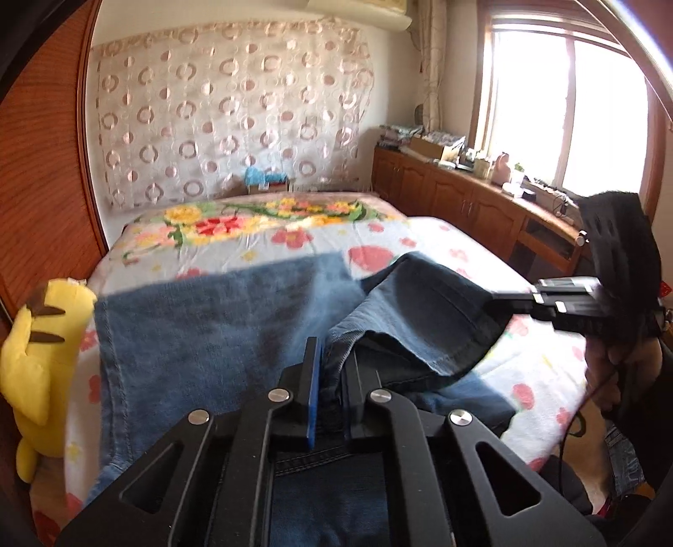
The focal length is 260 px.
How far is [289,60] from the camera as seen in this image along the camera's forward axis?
4.643 ft

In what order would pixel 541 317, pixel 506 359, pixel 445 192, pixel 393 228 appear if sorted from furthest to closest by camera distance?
1. pixel 445 192
2. pixel 393 228
3. pixel 506 359
4. pixel 541 317

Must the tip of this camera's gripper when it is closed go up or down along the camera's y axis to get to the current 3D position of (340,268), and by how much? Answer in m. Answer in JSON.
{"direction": "up", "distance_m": 0.050}

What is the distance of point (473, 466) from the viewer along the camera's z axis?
4.6cm

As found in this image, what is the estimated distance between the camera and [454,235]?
1.654ft

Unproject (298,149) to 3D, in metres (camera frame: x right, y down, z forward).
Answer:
(-0.256, -1.074, 1.902)

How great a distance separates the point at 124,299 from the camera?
0.568 ft

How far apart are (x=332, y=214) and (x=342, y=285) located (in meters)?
1.042

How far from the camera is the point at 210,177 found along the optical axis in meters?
1.754

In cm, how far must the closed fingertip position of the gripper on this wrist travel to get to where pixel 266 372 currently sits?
7.4

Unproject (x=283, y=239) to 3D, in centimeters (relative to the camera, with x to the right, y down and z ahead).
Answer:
(-7.4, -6.8, 40.4)

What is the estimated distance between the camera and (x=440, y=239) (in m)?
0.481

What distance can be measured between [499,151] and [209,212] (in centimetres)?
201.4

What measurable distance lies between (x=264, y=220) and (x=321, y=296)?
99.6 cm

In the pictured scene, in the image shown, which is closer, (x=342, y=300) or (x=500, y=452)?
(x=500, y=452)

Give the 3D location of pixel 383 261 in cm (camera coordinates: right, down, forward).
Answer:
(8.0, -3.1, 38.5)

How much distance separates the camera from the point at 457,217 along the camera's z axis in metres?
1.516

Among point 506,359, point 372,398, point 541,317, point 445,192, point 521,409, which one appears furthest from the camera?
point 445,192

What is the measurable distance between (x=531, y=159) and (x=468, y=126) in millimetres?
582

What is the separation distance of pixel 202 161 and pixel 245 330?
6.429 ft

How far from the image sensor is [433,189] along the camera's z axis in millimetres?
1645

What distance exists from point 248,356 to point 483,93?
7.362 feet

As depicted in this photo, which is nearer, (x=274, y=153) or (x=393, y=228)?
(x=393, y=228)

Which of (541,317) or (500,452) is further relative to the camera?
(541,317)

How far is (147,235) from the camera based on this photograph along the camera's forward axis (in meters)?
0.909

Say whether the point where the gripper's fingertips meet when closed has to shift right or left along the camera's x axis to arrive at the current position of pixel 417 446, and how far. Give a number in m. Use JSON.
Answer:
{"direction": "right", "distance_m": 0.023}

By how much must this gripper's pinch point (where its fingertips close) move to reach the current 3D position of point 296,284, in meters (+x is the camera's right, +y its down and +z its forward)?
(-0.030, -0.033, 0.102)
